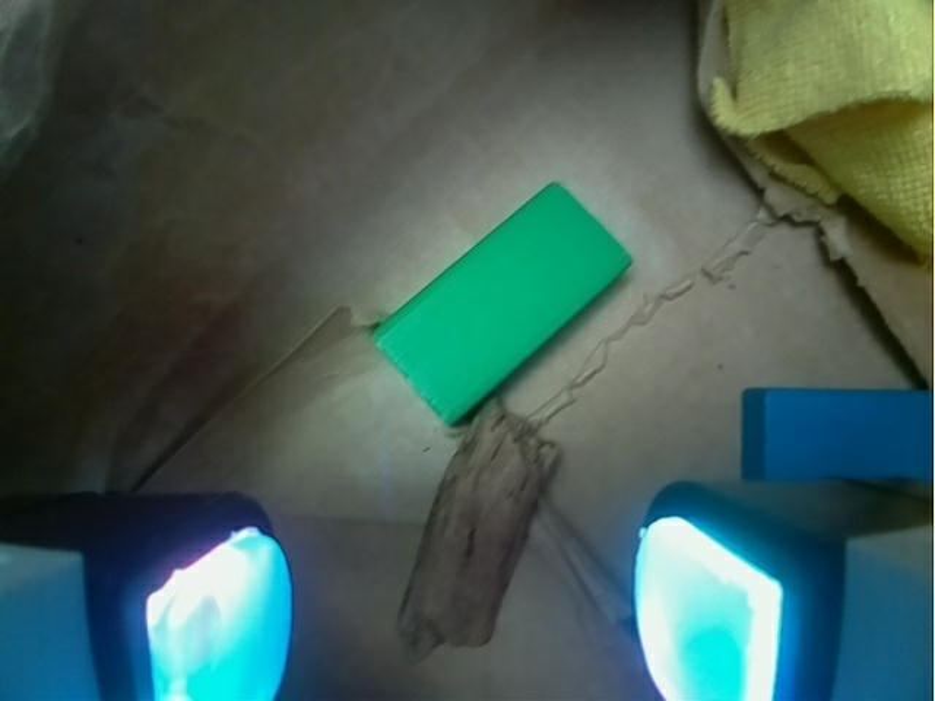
**Identify whichever of the blue block located at <804, 434> and the yellow cloth located at <826, 98> lies farther from the camera.**
The blue block.

**Actual length of the green block located at <485, 314>, please. Roughly is fine.**
That's around 0.06 meters.

**will need to grip the green block located at <485, 314>, how wide is it
Roughly is fine.**
roughly 0.03 meters

